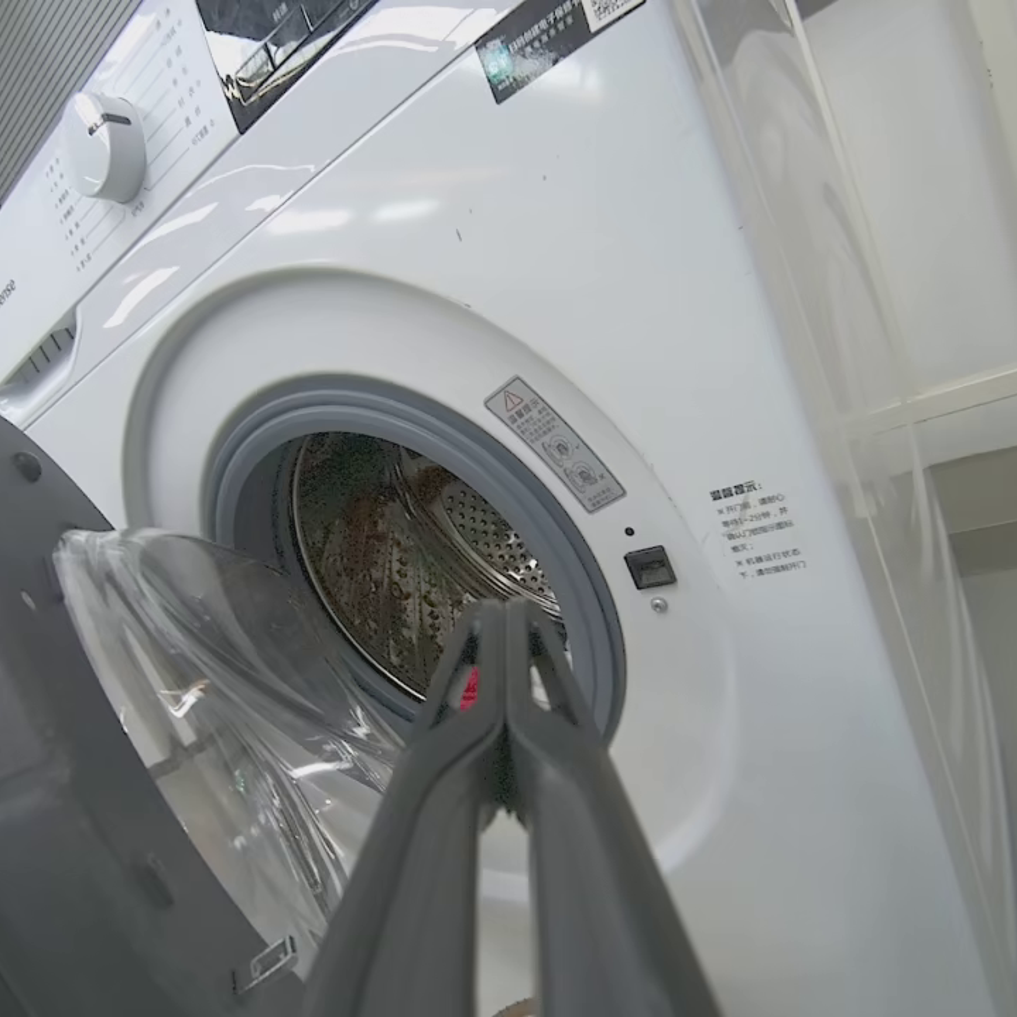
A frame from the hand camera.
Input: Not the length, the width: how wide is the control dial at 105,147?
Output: Probably around 4.3 centimeters.
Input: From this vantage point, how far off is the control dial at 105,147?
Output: That's 36.1 centimeters.
